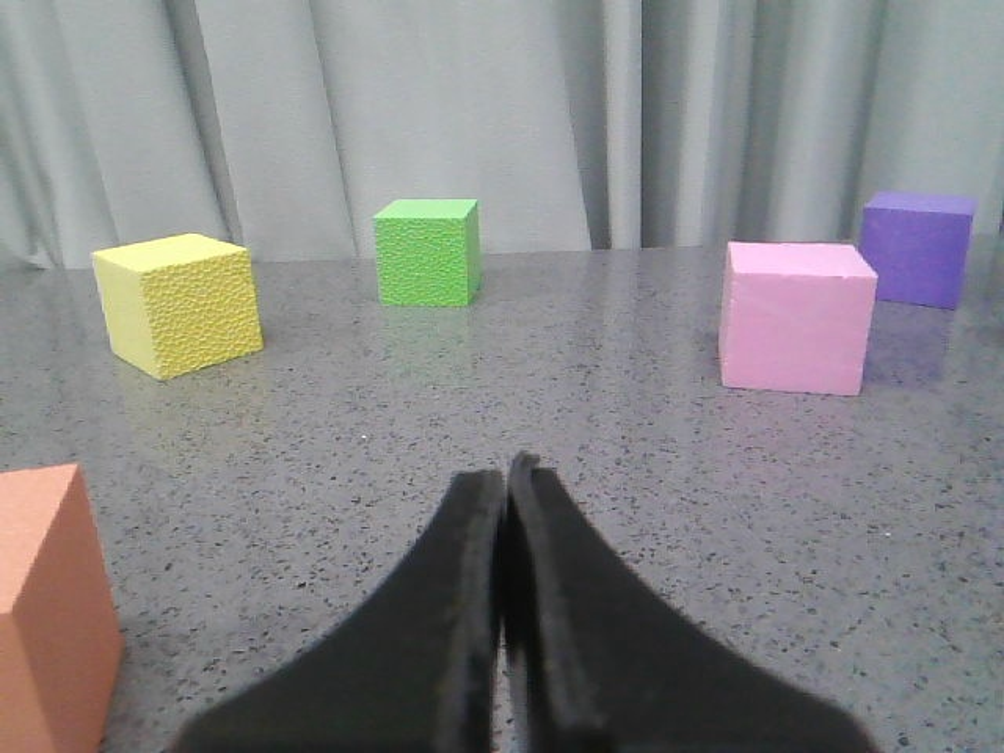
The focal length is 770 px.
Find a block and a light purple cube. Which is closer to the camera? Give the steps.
Block: at (179, 301), depth ≈ 40.1 cm
Light purple cube: at (915, 234), depth ≈ 47.7 cm
Depths: 40.1 < 47.7
Closer: block
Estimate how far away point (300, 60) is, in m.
0.58
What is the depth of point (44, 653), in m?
0.16
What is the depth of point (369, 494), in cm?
29.5
